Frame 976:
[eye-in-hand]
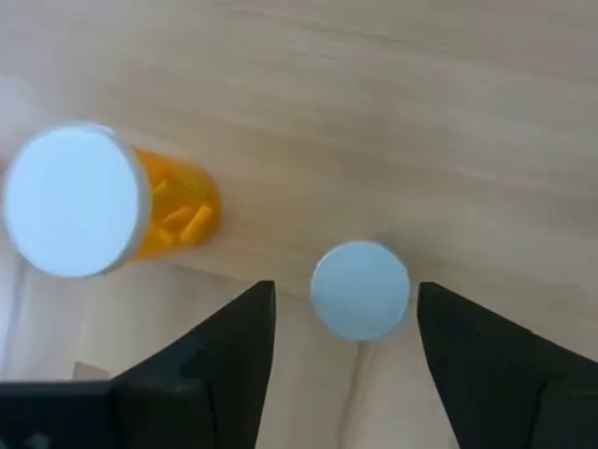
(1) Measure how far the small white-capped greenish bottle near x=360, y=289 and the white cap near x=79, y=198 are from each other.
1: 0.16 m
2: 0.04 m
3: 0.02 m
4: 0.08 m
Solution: 4
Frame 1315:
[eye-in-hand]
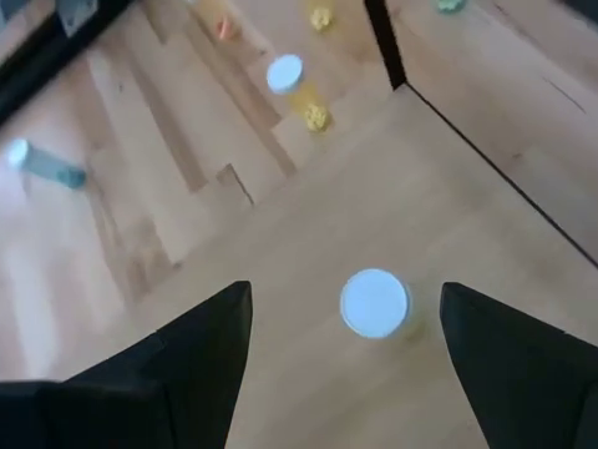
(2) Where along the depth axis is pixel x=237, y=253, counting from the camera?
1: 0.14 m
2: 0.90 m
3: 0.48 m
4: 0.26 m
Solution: 4
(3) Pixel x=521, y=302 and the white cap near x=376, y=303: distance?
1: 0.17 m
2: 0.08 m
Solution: 2
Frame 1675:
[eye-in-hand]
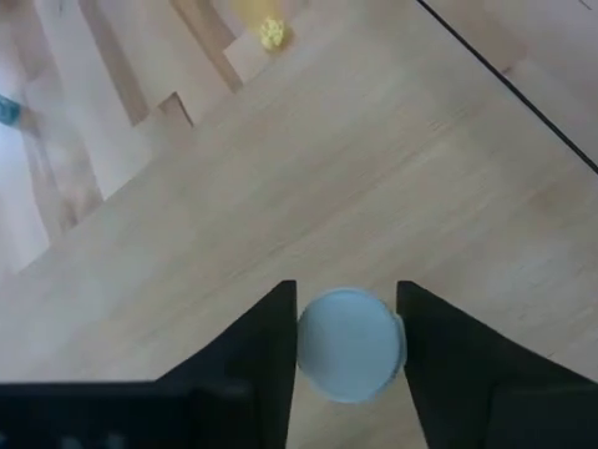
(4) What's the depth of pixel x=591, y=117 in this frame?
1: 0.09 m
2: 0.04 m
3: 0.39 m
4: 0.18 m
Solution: 4
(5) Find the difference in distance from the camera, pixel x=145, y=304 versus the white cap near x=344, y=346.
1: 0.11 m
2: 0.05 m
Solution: 1
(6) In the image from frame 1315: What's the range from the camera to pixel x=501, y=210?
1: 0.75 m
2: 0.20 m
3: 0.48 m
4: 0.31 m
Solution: 2
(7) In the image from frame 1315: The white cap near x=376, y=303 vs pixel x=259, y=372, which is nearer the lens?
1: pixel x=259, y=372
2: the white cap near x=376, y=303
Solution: 2
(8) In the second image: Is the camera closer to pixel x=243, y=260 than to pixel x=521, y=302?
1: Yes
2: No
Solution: 2
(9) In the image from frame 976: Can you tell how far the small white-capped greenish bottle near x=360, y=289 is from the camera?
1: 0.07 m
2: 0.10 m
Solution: 2
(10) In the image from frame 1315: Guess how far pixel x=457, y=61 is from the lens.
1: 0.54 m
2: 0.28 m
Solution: 2
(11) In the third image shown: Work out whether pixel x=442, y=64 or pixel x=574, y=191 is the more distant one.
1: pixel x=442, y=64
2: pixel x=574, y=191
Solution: 1
